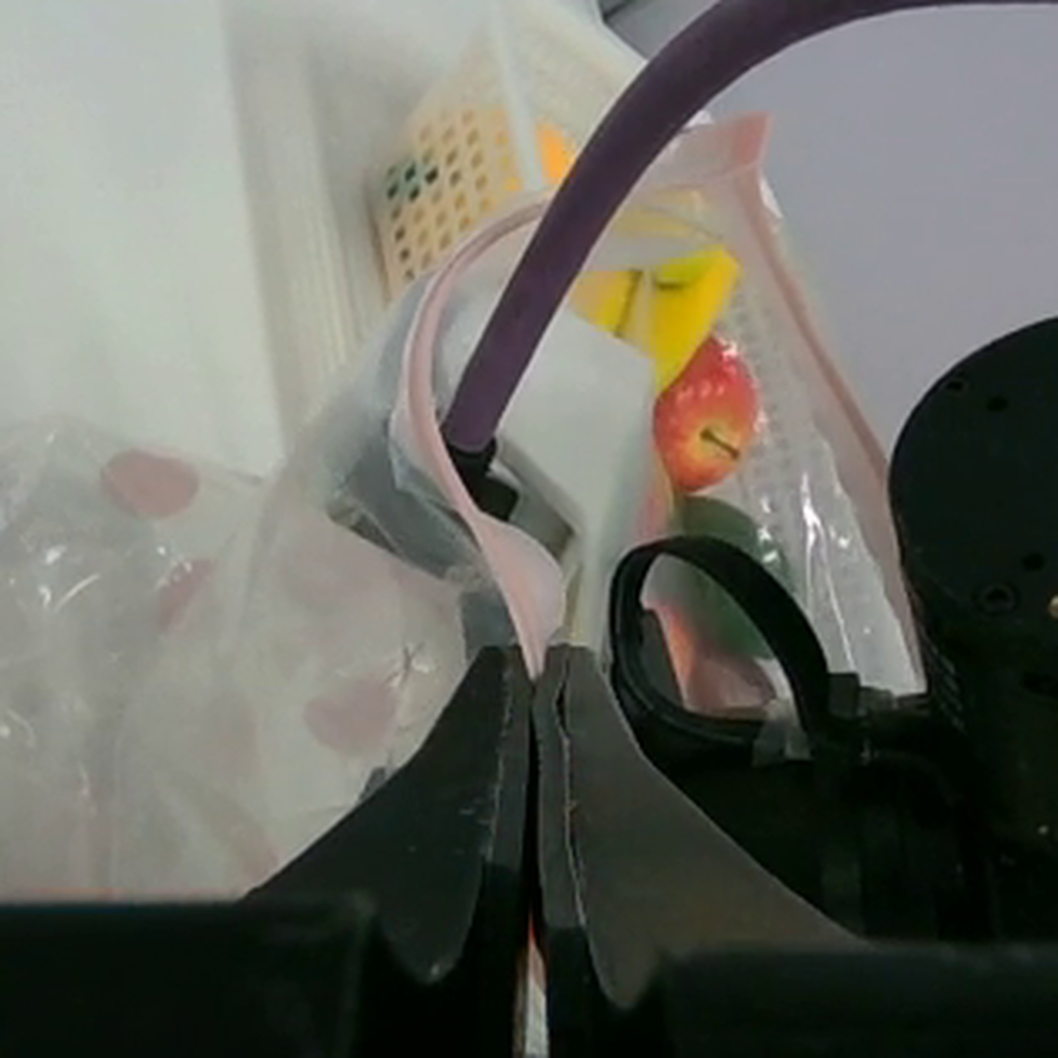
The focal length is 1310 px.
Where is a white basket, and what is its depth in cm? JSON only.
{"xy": [497, 128], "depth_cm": 48.5}
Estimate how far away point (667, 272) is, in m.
0.553
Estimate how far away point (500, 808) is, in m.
0.097
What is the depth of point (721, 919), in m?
0.077
